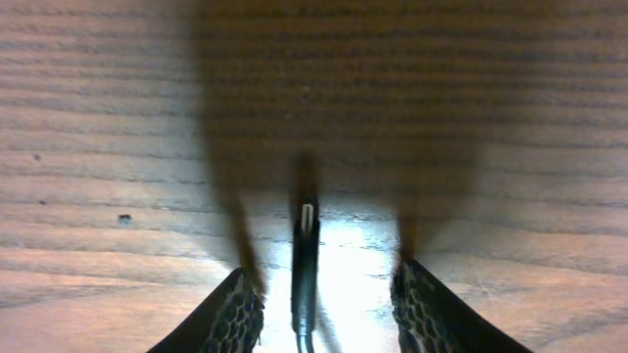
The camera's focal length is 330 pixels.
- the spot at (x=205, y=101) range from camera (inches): 3
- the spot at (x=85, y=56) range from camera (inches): 3
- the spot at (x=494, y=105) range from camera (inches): 3
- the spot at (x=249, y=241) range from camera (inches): 4
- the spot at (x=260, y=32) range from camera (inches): 3
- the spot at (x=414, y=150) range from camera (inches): 3
